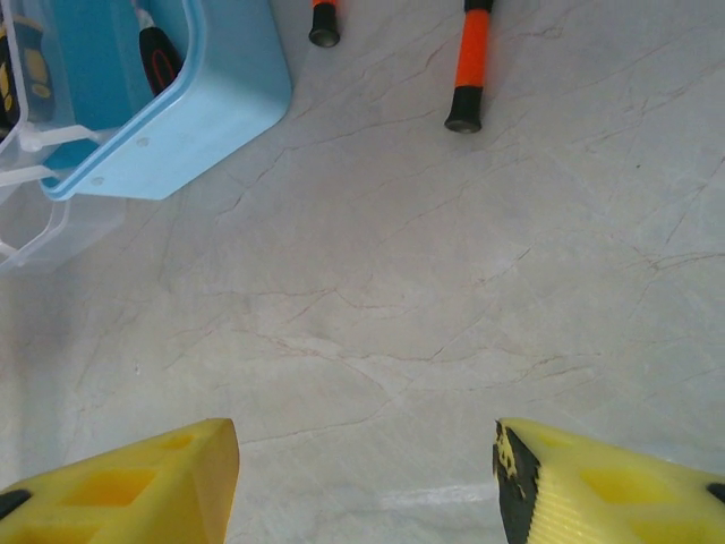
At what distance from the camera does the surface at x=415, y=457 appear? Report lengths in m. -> The surface at x=415, y=457 sits about 0.214 m away.
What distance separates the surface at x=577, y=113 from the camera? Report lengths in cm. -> Close to 17.5 cm.
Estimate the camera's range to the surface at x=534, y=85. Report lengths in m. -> Around 0.183 m.
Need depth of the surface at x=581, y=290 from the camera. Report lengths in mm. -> It's 175 mm away.
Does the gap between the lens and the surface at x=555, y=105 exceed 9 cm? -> Yes
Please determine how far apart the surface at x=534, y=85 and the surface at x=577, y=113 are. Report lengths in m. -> Somewhere around 0.022 m.
